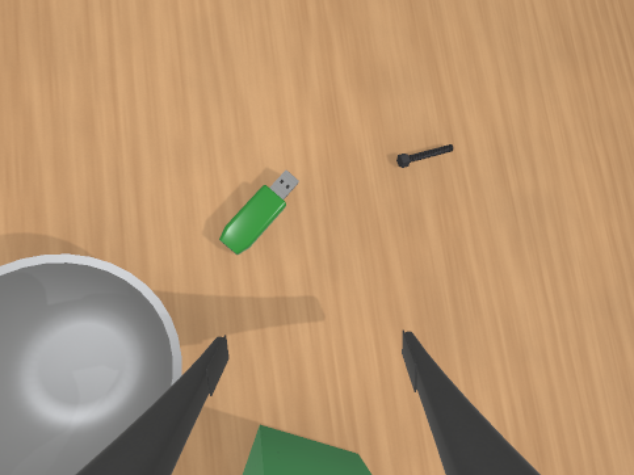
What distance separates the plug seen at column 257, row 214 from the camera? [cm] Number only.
15.6

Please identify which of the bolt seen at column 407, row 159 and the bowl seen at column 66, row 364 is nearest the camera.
bowl

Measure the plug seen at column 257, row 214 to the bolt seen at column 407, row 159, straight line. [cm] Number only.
7.9

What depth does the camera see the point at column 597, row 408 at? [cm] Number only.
18.7

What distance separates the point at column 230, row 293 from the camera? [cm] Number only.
16.0

